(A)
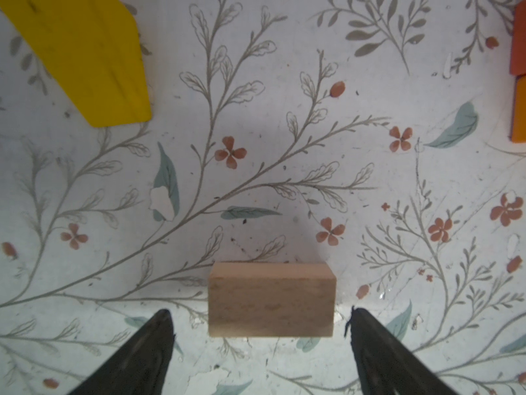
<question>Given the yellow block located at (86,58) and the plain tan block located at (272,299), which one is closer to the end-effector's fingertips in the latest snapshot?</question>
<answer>plain tan block</answer>
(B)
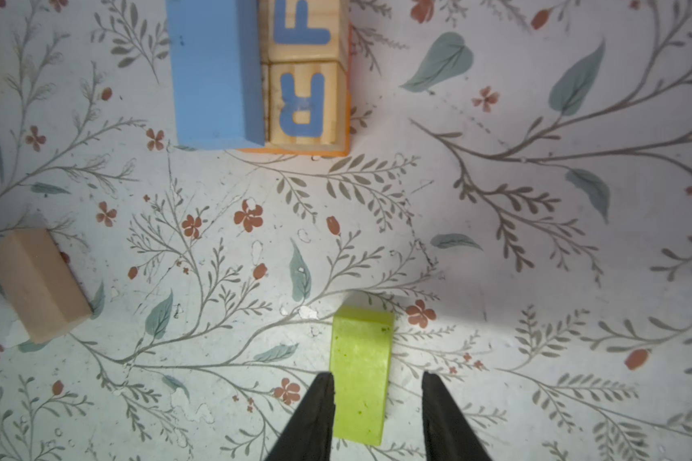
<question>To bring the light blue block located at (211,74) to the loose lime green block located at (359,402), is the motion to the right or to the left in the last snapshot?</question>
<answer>right</answer>
